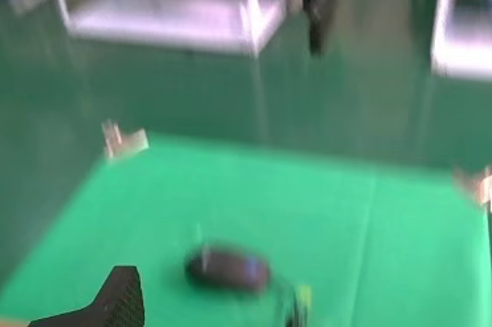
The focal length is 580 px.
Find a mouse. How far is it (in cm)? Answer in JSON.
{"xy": [228, 269], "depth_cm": 67.0}
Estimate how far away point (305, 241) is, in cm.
73.8
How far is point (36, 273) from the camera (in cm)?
70.4
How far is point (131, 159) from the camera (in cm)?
85.9
